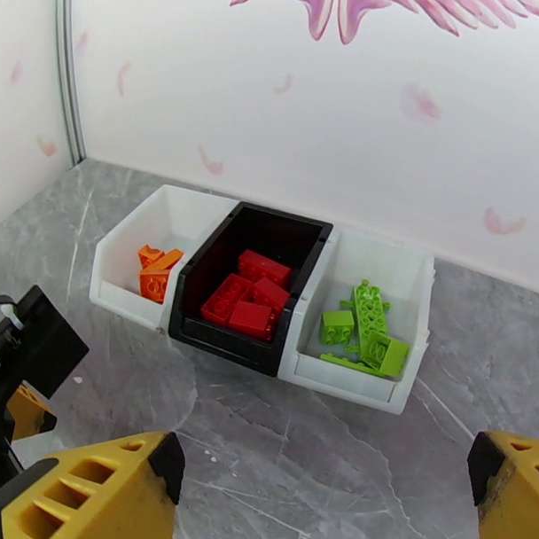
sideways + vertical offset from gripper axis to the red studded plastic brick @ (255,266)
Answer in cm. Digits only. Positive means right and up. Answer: -7.9, -10.6
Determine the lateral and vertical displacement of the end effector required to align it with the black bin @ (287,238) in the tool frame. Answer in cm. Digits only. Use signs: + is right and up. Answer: -4.4, -8.6
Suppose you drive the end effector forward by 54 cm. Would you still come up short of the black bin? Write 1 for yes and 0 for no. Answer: 0
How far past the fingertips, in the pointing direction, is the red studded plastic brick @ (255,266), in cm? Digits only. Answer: 32.6
